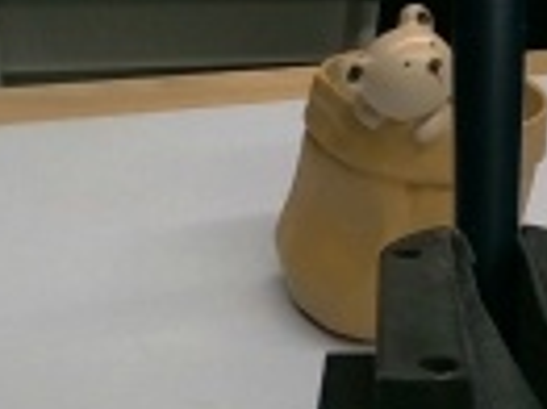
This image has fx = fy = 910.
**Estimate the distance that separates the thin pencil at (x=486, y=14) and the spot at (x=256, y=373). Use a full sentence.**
The 3D distance between the thin pencil at (x=486, y=14) and the spot at (x=256, y=373) comes to 20.2 centimetres.

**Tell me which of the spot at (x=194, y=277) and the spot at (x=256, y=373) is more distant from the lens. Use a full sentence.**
Checking the spot at (x=194, y=277) against the spot at (x=256, y=373), the farther from the camera turns out to be the spot at (x=194, y=277).

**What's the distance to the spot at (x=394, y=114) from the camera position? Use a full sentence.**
The distance between the lens and the spot at (x=394, y=114) is 25.1 centimetres.

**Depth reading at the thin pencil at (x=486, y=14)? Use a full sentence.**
Looking through the camera, the thin pencil at (x=486, y=14) is about 8.7 centimetres away.

